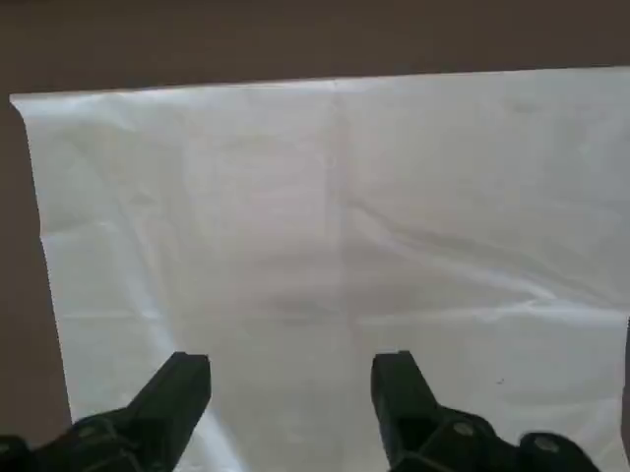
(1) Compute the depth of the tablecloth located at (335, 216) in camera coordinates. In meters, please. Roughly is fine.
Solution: About 0.58 m.
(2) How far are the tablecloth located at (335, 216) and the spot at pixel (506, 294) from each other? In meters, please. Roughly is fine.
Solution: About 0.30 m.
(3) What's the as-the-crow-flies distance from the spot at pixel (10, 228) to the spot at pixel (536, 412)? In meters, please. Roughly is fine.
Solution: About 0.90 m.
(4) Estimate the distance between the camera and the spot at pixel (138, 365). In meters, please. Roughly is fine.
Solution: About 0.61 m.
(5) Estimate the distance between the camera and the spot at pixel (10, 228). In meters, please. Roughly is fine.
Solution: About 0.58 m.
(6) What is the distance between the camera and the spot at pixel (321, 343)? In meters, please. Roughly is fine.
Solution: About 0.61 m.
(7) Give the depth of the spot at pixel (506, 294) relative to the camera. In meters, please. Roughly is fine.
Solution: About 0.60 m.
